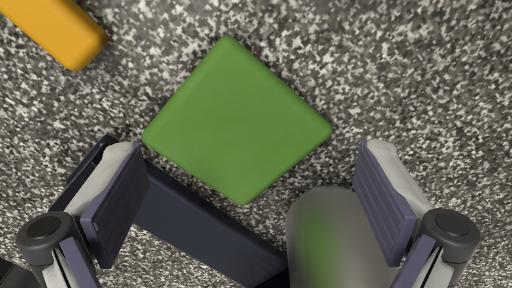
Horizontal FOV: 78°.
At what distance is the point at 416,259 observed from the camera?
0.268 ft

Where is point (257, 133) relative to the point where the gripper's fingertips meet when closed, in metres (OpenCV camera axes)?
(0.003, -0.016, 0.059)

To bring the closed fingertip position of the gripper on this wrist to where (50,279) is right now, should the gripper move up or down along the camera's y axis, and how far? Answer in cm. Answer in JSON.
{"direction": "down", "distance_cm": 2.7}

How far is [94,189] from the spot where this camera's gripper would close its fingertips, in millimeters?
60

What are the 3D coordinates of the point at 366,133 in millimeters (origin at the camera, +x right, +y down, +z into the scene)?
(73, -7, 210)

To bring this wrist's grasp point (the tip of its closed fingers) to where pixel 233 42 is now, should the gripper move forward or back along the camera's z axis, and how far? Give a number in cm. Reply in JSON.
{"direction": "forward", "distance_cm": 3.2}

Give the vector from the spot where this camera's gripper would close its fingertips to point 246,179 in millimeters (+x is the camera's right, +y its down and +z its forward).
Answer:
(-4, 14, 79)

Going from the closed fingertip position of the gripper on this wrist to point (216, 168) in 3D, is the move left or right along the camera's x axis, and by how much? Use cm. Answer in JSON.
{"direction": "left", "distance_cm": 2.4}

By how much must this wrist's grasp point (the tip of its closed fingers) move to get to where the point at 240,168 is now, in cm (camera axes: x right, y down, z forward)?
(-0.8, 0.6, 7.4)

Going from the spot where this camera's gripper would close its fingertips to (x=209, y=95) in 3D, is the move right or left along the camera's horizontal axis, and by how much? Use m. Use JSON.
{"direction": "left", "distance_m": 0.024}

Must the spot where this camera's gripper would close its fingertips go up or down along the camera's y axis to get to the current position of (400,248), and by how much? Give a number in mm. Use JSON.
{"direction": "down", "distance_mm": 24}

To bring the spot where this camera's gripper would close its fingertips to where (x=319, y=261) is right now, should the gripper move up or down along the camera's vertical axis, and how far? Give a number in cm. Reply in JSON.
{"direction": "down", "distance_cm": 5.6}

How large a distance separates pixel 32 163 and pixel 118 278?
0.450 ft

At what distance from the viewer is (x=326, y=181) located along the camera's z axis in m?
0.23

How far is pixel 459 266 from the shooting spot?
8.9 cm

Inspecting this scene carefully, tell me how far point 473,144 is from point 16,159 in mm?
316

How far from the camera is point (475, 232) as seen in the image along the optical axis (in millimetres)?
88

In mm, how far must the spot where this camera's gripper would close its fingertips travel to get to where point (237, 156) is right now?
69

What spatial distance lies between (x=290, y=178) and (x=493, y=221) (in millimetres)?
171

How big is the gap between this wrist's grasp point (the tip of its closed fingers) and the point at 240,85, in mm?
60
